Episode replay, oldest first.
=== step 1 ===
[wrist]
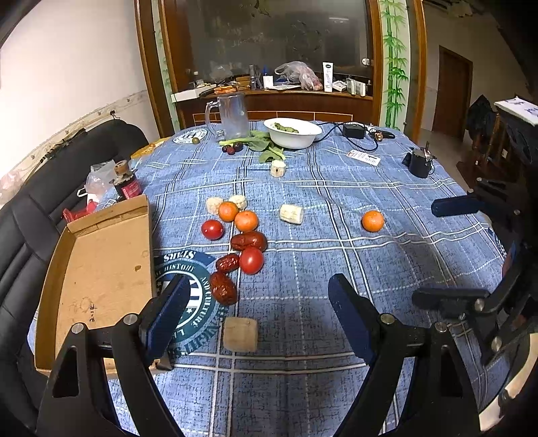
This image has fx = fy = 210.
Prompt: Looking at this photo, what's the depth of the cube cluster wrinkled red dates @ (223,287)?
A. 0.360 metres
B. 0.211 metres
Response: B

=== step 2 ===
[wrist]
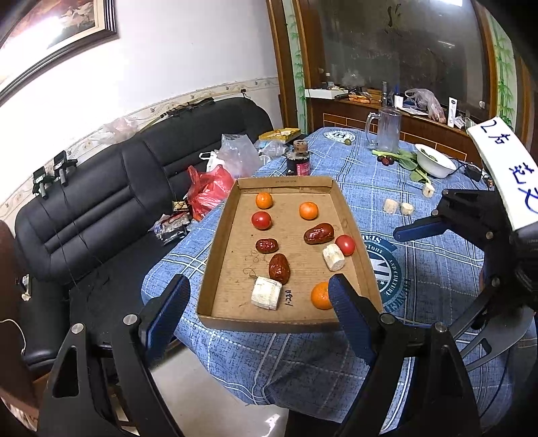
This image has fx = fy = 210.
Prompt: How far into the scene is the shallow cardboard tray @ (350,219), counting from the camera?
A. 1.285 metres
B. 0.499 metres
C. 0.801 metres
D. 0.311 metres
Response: D

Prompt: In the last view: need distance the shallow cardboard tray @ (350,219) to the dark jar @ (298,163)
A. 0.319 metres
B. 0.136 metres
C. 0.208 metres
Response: C

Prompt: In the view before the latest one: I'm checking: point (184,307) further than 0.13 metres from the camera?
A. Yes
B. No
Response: B

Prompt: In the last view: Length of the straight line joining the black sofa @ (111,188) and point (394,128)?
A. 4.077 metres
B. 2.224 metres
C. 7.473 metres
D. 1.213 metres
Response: D

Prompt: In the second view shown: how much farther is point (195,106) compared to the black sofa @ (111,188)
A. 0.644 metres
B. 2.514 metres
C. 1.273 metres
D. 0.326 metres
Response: D

